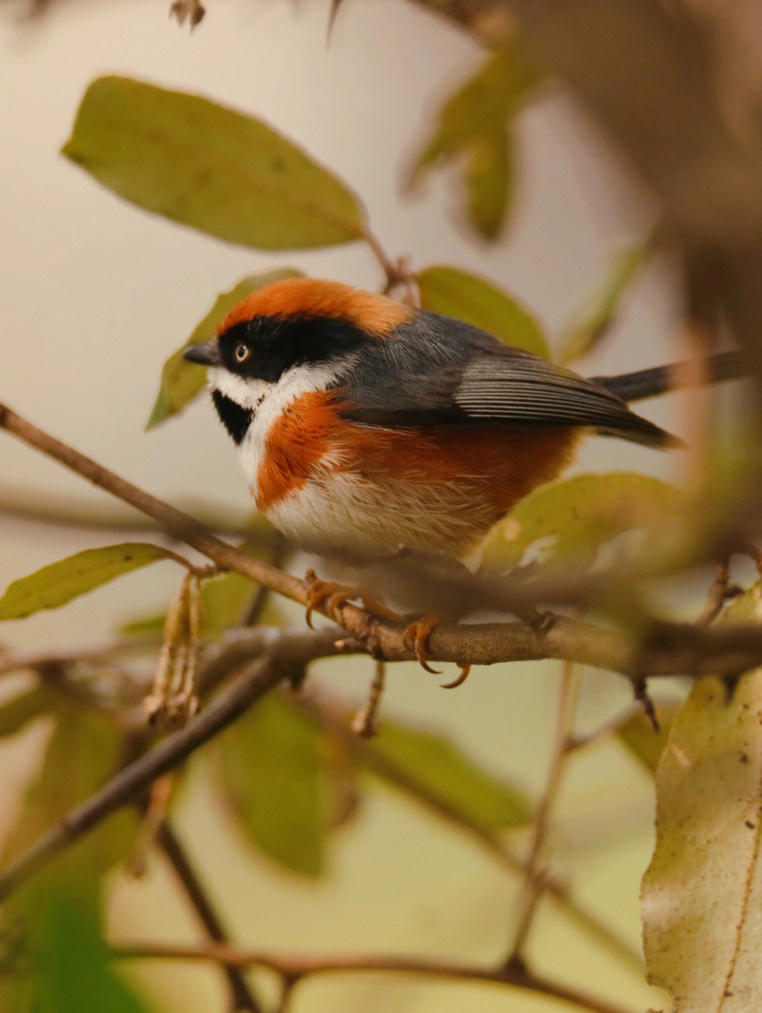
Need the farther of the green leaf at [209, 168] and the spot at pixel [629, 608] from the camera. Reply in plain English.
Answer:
That would be the green leaf at [209, 168].
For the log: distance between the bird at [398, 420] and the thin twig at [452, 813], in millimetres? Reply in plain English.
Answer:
Just about 49 mm.
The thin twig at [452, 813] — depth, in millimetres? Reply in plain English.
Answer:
210 mm.
